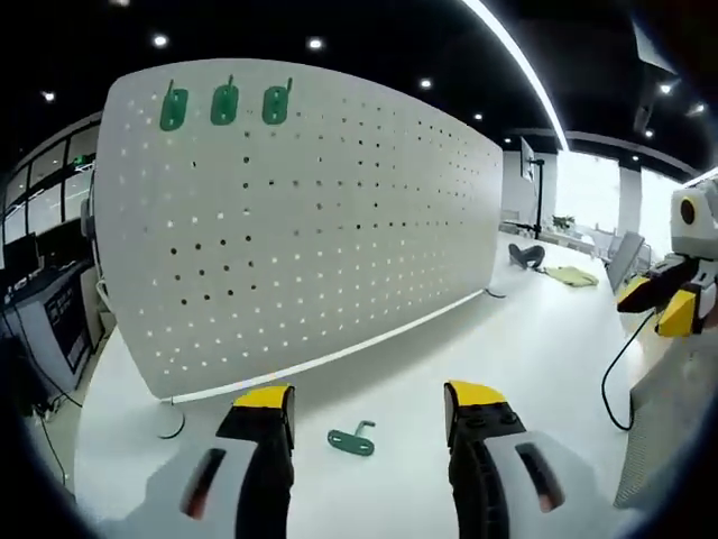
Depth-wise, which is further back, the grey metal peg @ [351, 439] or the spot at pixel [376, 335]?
The spot at pixel [376, 335] sits farther back.
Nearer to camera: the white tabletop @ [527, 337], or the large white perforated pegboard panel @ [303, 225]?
That would be the large white perforated pegboard panel.
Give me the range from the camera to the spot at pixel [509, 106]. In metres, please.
I'd estimate 2.833 metres.
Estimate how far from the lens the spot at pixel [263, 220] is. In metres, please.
I'd say 0.212 metres.
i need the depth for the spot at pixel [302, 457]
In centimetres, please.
It's about 16.6 centimetres away.
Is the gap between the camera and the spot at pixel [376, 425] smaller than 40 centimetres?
Yes
